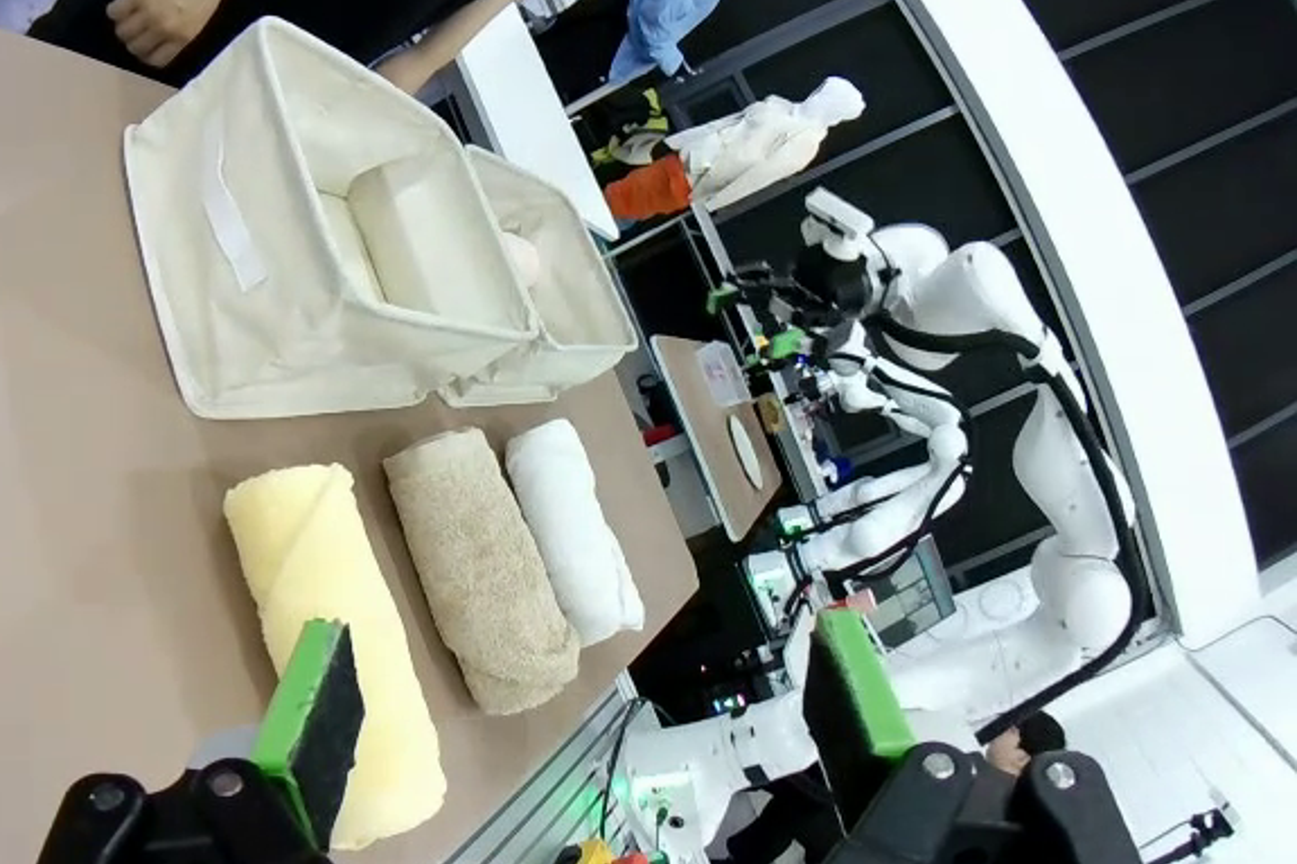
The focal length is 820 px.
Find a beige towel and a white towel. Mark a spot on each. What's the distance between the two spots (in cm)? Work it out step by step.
Beige towel: at (501, 621), depth ≈ 55.9 cm
White towel: at (546, 463), depth ≈ 77.8 cm
Gap across the image ≈ 10.0 cm
Depth gap = 77.8 − 55.9 = 21.9 cm
Total distance = √(gap across the image² + depth gap²) = √(10.0² + 21.9²) = 24.1 cm
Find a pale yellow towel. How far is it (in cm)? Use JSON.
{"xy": [307, 558], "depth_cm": 41.7}
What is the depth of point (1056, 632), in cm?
84.4
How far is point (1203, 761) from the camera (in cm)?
242.7
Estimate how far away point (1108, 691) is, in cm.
334.9
